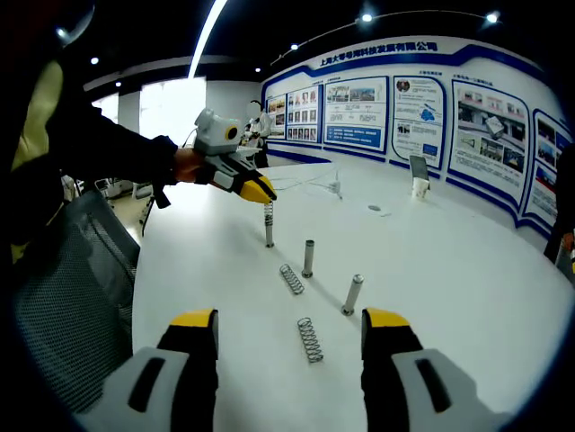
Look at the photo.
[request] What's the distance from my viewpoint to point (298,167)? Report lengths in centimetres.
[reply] 103.4
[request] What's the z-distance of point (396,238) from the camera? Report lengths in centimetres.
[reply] 36.8
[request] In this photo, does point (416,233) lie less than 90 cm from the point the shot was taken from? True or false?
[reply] True
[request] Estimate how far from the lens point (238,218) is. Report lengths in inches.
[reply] 17.3
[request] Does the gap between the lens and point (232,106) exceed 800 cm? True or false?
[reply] False
